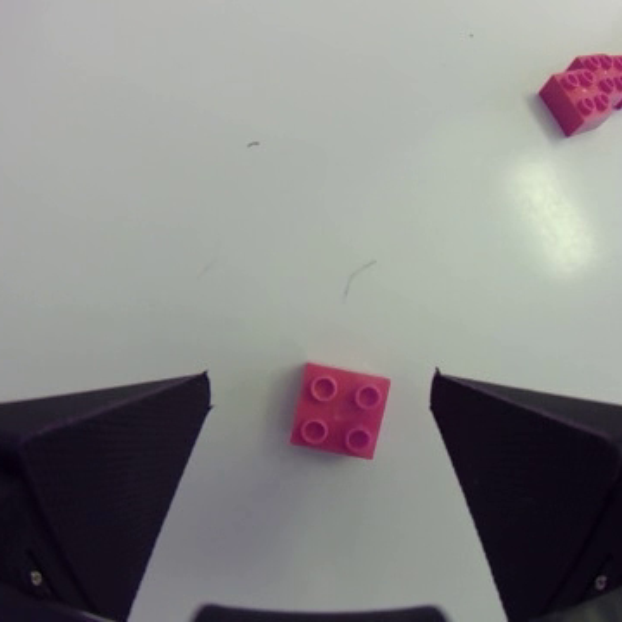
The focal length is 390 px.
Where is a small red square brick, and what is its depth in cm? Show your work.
Pixel: (341, 412)
Edges: (295, 402), (380, 419)
Apparent span = √((380 - 295)² + (419 - 402)²) = 87 px
Actual span ≈ 3.2 cm
Distance from the camera = focal length · actual span / apparent span = 390 · 3.2 / 87 = 14.3 cm
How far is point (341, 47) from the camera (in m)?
0.184
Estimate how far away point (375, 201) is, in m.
0.169
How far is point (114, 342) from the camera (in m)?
0.161
